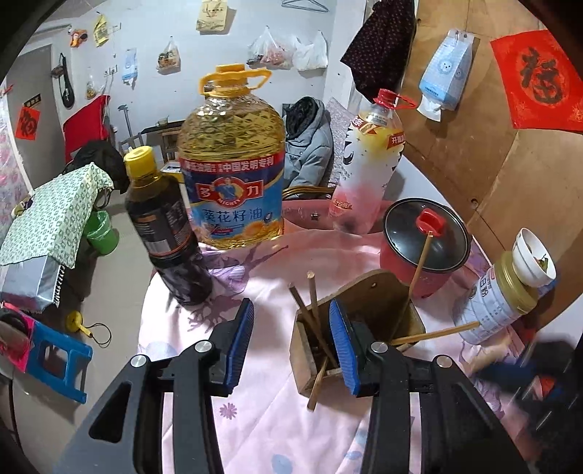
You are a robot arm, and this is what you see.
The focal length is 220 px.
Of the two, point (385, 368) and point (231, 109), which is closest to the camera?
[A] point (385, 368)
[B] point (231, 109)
[A] point (385, 368)
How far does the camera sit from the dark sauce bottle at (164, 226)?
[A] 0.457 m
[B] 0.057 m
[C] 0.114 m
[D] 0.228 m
[D] 0.228 m
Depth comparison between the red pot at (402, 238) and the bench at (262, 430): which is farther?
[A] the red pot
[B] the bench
[A] the red pot
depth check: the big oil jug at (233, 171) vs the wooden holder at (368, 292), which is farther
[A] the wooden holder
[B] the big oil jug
[B] the big oil jug
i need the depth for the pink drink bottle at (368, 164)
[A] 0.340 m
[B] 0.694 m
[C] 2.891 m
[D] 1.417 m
[A] 0.340 m
